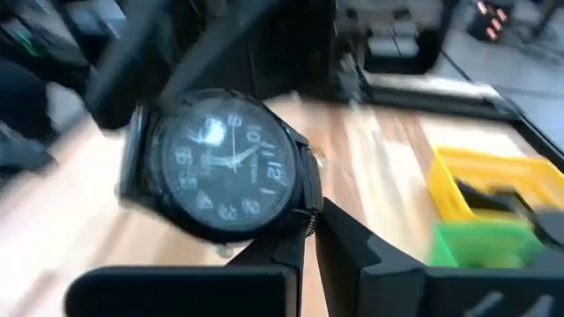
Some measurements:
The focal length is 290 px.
Of the black watch located at (x=220, y=167) and the spot at (x=85, y=121), is the latter farther from the camera?
Options: No | Yes
Yes
Of the spot at (x=272, y=235) and the spot at (x=43, y=74), is the latter farther from the camera?
Options: No | Yes
Yes
Of the spot at (x=48, y=121) and the spot at (x=250, y=177), is the latter farther from the camera?
Options: Yes | No
No
Of the spot at (x=262, y=86) and the spot at (x=131, y=57), is the latter farther from the camera?
Options: Yes | No
No
Tell me the distance between the black watch located at (x=220, y=167) and the spot at (x=85, y=121).
Options: 0.451 m | 0.980 m
0.451 m
Not the pixel distance, the real one: how far is the spot at (x=262, y=86) from the spot at (x=131, y=57)?
Options: 0.026 m | 0.044 m
0.044 m
Estimate the distance that separates the spot at (x=48, y=121) and the spot at (x=43, y=74).
Options: 0.061 m | 0.034 m | 0.110 m | 0.195 m
0.195 m
How much distance lies between the spot at (x=250, y=177) and the spot at (x=272, y=235), point to point?
0.017 m
